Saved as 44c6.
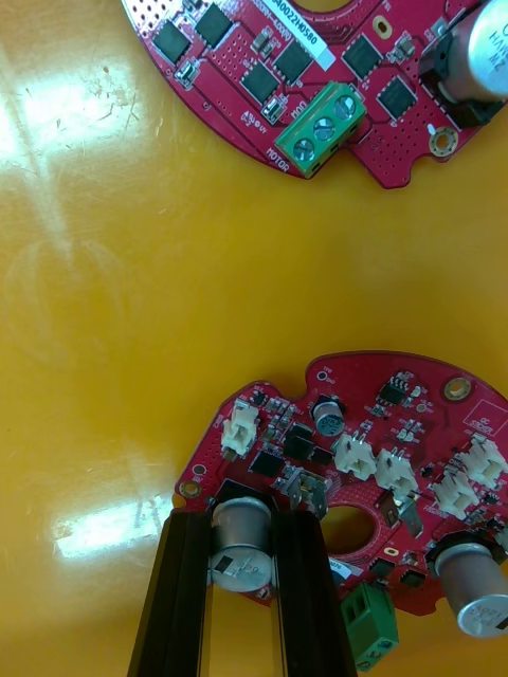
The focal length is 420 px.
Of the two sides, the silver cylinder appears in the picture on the right.
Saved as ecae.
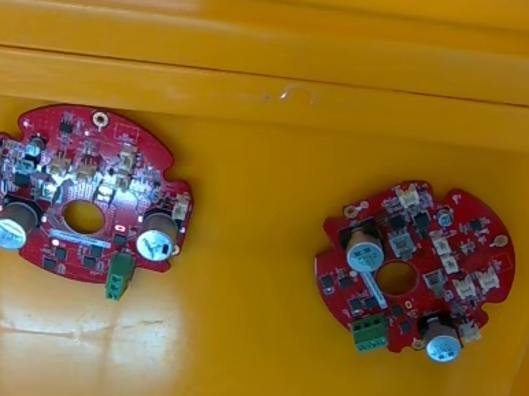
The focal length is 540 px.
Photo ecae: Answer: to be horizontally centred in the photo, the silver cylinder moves right.
